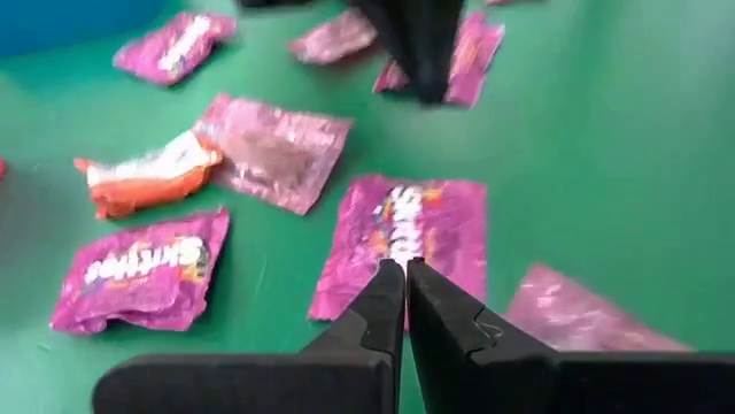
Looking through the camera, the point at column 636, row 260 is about 16.0 cm away.
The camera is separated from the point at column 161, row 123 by 26.3 cm.
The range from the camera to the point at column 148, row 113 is 27.3 cm.
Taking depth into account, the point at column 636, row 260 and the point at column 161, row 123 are 29.6 cm apart.
